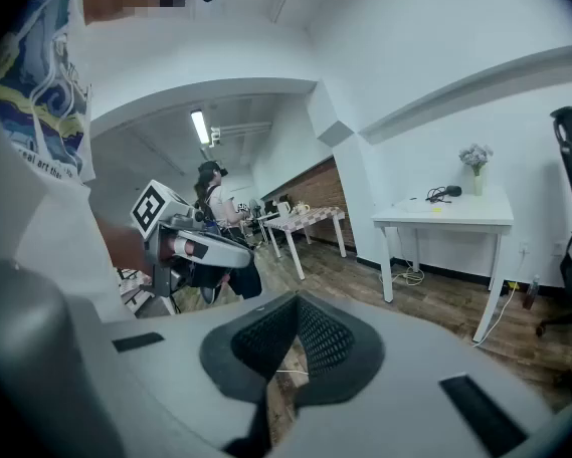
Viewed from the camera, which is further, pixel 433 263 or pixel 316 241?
pixel 316 241

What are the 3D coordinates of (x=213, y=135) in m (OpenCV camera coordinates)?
(-1.723, -2.132, 3.005)

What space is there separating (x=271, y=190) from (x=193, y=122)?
296.2 cm

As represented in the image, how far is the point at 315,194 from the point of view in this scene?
9.276ft

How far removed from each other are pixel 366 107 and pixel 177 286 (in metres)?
1.746

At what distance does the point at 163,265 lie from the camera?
0.625 feet

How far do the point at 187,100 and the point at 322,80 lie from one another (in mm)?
1408

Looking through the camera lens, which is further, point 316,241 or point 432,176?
point 316,241

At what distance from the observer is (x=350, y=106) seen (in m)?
1.207

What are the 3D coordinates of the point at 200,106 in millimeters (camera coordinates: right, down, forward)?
(-1707, -2288, 2222)

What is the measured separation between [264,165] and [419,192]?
4539 mm

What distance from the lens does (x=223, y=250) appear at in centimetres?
19.2

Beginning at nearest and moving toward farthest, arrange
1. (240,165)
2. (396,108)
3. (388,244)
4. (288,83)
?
(396,108) → (288,83) → (388,244) → (240,165)

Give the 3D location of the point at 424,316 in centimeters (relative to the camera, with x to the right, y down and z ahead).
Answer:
(102.1, 69.8, 80.1)

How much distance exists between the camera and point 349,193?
168.9cm

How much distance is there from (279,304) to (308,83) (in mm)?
2015

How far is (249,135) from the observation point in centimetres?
410.1

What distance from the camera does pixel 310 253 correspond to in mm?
2851

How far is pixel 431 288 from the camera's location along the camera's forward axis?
975mm

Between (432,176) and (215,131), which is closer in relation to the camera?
(432,176)

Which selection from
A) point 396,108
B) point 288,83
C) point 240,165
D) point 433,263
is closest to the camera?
point 396,108

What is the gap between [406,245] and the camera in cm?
132.7

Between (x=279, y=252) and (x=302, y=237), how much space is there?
88.1 cm
